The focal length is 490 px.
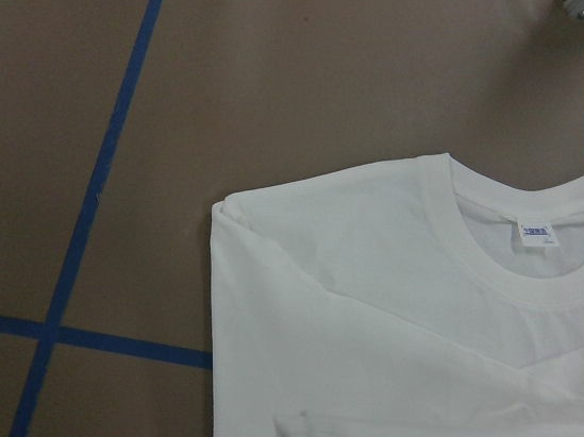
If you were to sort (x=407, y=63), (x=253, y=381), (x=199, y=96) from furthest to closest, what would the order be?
1. (x=407, y=63)
2. (x=199, y=96)
3. (x=253, y=381)

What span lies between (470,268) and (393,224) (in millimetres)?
67

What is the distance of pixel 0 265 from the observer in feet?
1.00

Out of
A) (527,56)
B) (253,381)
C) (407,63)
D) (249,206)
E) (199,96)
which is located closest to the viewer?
(253,381)

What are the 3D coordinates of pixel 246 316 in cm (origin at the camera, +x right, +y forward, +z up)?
(-3.0, 32.1, -6.4)

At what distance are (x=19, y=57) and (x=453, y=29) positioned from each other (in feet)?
1.18

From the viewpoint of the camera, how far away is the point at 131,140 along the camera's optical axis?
0.35 m

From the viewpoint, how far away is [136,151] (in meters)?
0.35

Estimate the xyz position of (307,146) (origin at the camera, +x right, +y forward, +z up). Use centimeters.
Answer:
(1.2, 37.9, 5.5)

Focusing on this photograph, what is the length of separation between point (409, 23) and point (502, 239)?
0.21 meters

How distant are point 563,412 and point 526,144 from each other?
0.21m

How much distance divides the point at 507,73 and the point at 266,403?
35.2 cm

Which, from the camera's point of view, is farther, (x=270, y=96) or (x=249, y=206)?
(x=270, y=96)

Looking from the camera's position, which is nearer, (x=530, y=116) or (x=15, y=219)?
(x=15, y=219)

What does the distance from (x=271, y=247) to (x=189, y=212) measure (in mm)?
62

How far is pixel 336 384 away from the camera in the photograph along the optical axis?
0.32 meters

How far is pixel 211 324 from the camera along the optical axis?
318mm

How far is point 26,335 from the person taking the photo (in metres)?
0.29

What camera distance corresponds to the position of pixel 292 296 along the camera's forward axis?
0.33m

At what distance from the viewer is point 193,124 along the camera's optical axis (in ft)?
1.20

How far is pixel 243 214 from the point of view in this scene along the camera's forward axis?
1.139 ft

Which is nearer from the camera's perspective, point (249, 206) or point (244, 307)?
point (244, 307)

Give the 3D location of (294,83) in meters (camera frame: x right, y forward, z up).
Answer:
(0.002, 0.397, 0.107)
